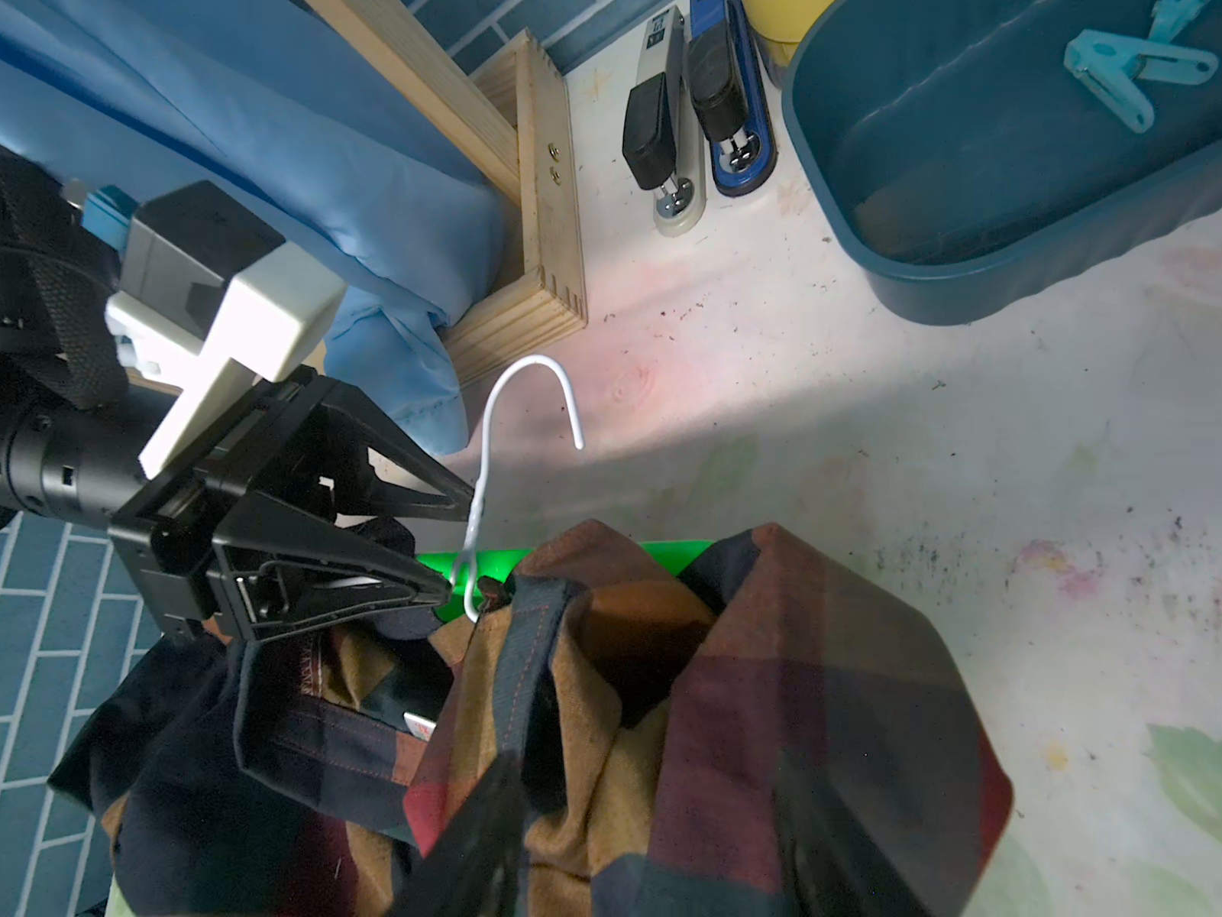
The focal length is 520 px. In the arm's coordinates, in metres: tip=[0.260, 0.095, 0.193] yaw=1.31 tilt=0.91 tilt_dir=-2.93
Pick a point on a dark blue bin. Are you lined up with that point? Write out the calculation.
Dark blue bin: at (982, 183)
Spot straight below the gripper: (834, 701)
Offset right in the picture: about 0.100 m
Offset up in the picture: about 0.235 m
Picture right, in the arm's axes = (cos(yaw), sin(yaw)) = (cos(1.31), sin(1.31)) = (0.258, 0.966)
Picture up, in the arm's axes = (-sin(yaw), cos(yaw)) = (-0.966, 0.258)
Move = offset right * picture right + offset up * picture up = 0.100 * (0.258, 0.966) + 0.235 * (-0.966, 0.258) = (-0.201, 0.157) m
New position = tip + move = (0.260, 0.095) + (-0.201, 0.157) = (0.059, 0.252) m
Length of the move = sqrt((-0.201)^2 + 0.157^2) = 0.255 m
Lined up (within 0.02 m)? 0.255 >= 0.02, so no
